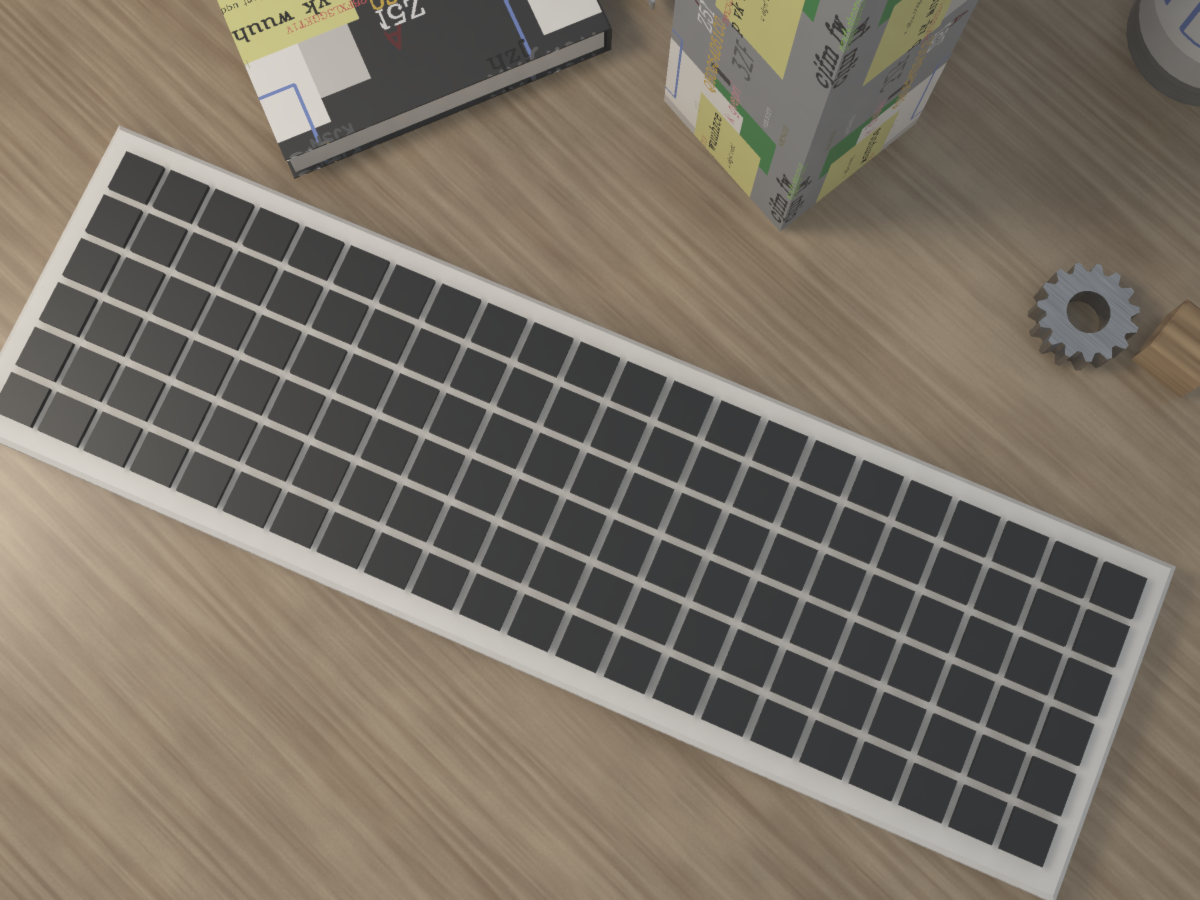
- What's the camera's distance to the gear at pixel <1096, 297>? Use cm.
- 60.0 cm.
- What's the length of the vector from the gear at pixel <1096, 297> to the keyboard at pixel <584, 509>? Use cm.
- 21.3 cm.
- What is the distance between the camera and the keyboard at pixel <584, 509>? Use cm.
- 57.5 cm.
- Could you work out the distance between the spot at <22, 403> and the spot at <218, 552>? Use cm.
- 9.1 cm.
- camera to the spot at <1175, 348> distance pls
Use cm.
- 58.2 cm.
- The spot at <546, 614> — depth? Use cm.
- 56.8 cm.
